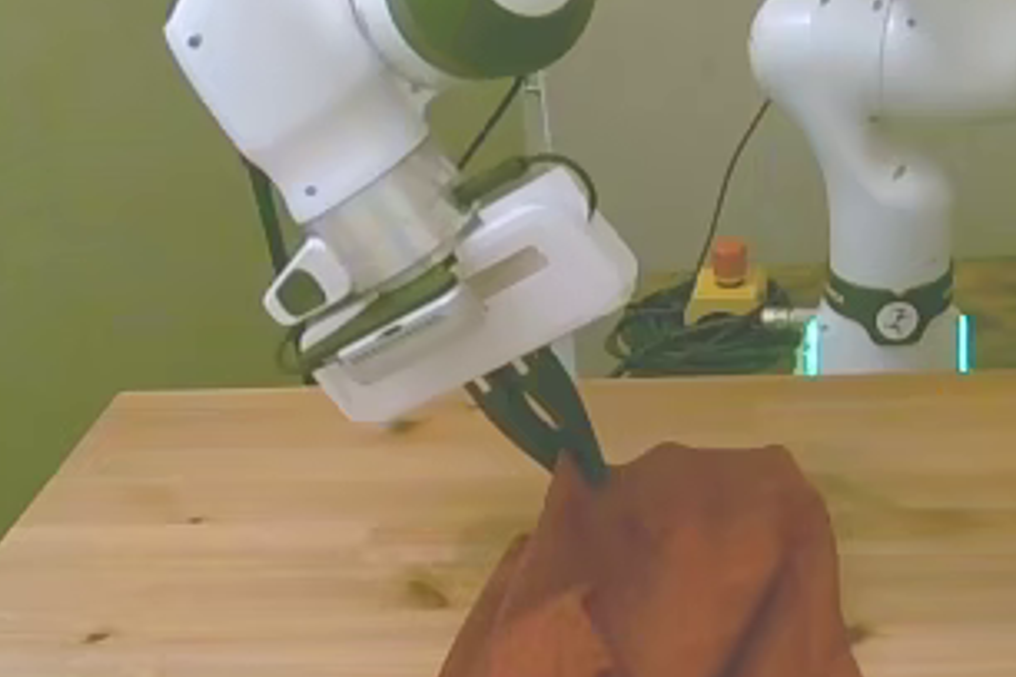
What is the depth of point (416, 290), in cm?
69.9
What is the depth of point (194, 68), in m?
0.636
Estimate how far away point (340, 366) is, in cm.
75.2
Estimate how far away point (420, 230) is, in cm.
67.5
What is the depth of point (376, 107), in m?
0.661
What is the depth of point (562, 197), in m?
0.682
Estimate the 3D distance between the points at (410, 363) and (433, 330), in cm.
2.8
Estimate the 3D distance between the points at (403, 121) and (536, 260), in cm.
9.7
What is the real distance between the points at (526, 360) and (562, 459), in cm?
7.3
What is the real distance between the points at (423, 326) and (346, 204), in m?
0.090
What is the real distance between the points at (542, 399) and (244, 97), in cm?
22.5
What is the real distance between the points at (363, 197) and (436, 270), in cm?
5.6
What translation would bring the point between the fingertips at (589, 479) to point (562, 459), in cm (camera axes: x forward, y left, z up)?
-1.2, 1.5, 1.2
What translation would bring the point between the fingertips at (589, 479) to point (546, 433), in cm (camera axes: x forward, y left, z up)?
-1.8, 2.4, 2.8
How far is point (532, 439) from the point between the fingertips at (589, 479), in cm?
4.6
